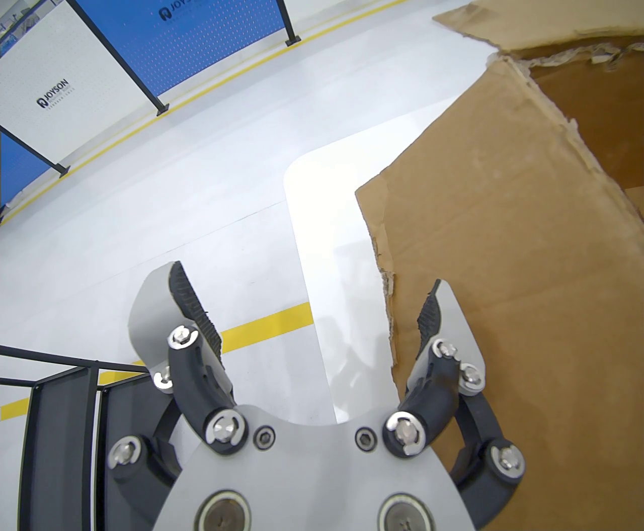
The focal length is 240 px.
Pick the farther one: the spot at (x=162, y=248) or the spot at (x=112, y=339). the spot at (x=162, y=248)
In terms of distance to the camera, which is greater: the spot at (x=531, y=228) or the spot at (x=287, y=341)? the spot at (x=287, y=341)
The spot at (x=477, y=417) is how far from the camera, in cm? ~7.0 cm
